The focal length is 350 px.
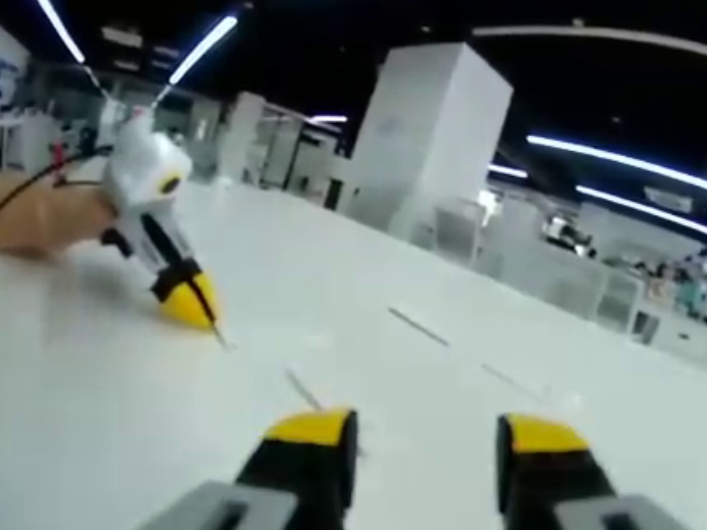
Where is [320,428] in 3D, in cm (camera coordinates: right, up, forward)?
(-1.1, -4.8, 9.6)

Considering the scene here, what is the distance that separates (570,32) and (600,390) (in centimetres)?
255.6

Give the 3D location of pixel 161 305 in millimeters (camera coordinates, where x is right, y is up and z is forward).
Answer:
(-196, -41, 312)

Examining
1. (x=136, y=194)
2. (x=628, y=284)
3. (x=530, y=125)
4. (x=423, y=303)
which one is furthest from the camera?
(x=530, y=125)

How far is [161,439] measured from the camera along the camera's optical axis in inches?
6.25

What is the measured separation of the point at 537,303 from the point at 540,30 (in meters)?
2.328

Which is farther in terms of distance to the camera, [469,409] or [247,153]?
[247,153]

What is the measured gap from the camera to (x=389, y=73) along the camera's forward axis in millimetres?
3019

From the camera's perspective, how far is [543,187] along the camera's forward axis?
407.3 centimetres

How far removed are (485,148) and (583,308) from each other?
7.686ft

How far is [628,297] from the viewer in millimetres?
1424

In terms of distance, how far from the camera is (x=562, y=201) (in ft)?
13.616

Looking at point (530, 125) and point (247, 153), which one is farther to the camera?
point (247, 153)

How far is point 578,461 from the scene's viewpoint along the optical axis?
2.69 inches

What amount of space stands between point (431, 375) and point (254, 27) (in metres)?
4.286

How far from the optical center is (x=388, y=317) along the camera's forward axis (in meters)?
0.466

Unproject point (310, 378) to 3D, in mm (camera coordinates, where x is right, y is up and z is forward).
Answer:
(-38, -94, 280)

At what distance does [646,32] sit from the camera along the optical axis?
4.171 feet

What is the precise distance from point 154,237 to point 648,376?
733 mm

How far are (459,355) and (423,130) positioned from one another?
2.572 metres

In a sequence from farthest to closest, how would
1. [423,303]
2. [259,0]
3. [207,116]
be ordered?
[207,116] → [259,0] → [423,303]

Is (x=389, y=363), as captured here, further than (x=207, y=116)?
No

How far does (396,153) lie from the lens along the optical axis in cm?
281.1
